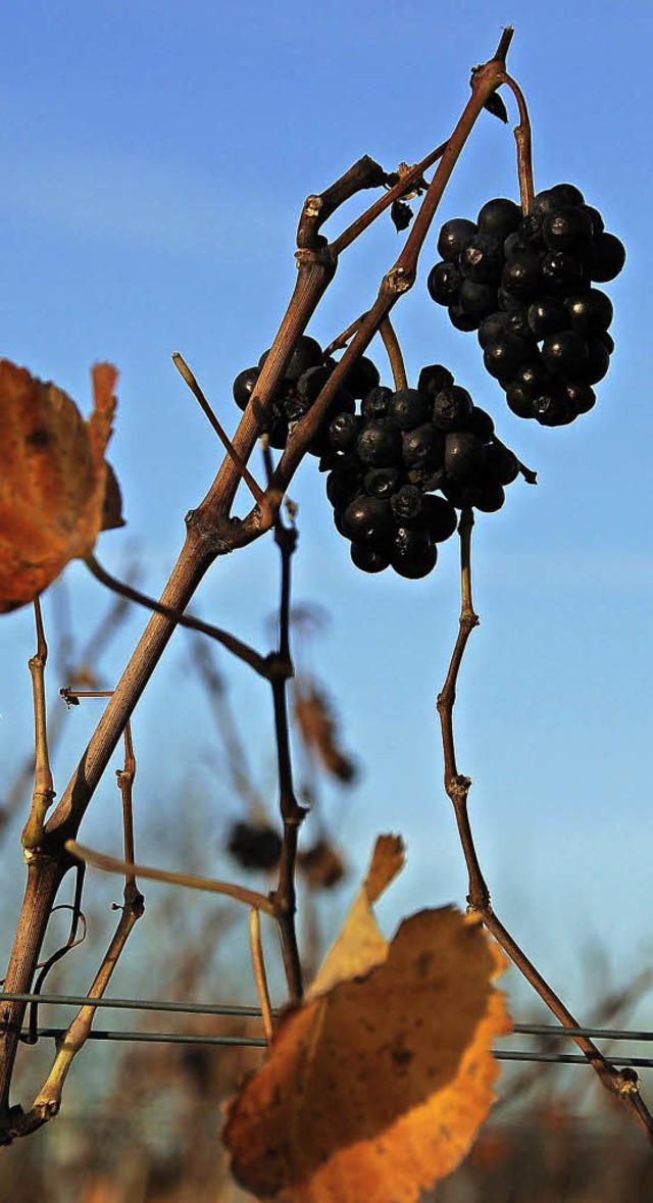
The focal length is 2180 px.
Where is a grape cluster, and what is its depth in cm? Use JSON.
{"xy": [392, 456], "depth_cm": 75.3}
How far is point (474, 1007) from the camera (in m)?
0.577
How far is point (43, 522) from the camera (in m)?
0.581
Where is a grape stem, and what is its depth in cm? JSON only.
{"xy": [522, 146], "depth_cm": 79.2}
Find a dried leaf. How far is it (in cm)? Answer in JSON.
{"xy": [321, 731], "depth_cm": 117.4}
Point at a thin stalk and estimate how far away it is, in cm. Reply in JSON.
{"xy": [39, 743], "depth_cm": 74.5}
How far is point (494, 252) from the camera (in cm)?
77.5
